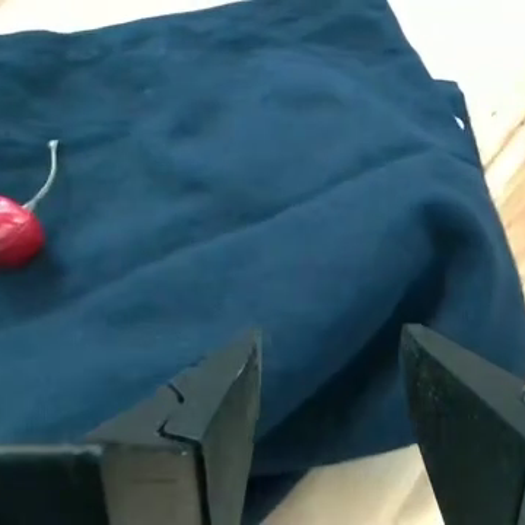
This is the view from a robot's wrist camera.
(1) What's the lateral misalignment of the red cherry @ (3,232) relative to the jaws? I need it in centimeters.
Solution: left: 10.4 cm
